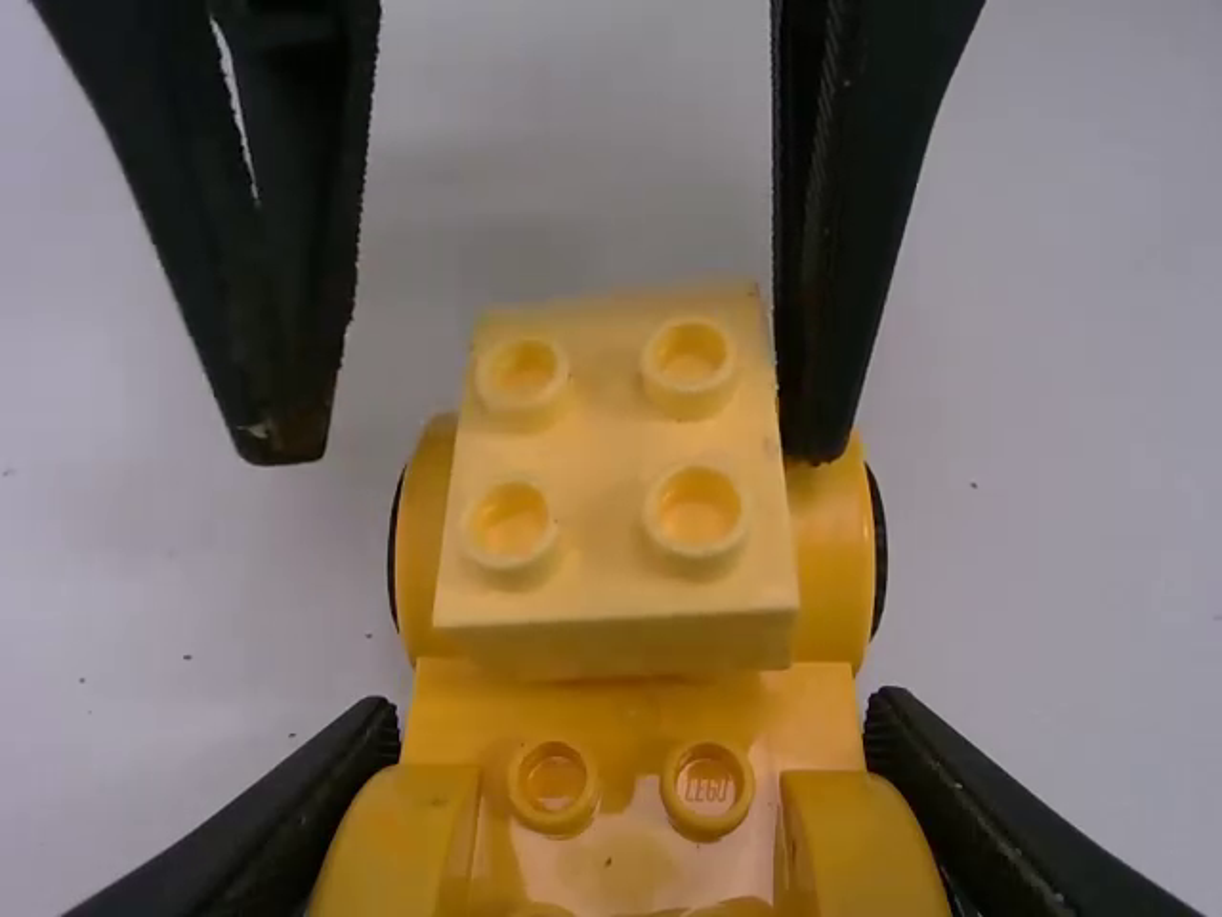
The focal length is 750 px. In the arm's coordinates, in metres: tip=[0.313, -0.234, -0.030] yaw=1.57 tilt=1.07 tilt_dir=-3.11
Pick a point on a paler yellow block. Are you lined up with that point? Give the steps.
Paler yellow block: pixel (621, 488)
Where the gripper would land if lowered vertically: (631, 736)
Offset right in the picture ≈ 0.002 m
Offset up in the picture ≈ 0.011 m
Picture right, in the arm's axes = (cos(yaw), sin(yaw)) = (cos(1.57), sin(1.57)) = (0.001, 1.000)
Picture up, in the arm's axes = (-sin(yaw), cos(yaw)) = (-1.000, 0.001)
Move = offset right * picture right + offset up * picture up = 0.002 * (0.001, 1.000) + 0.011 * (-1.000, 0.001) = (-0.011, 0.002) m
New position = tip + move = (0.313, -0.234) + (-0.011, 0.002) = (0.302, -0.232) m
Length of the move = sqrt((-0.011)^2 + 0.002^2) = 0.011 m
Lined up (within 0.02 m)? 0.011 < 0.02, so yes
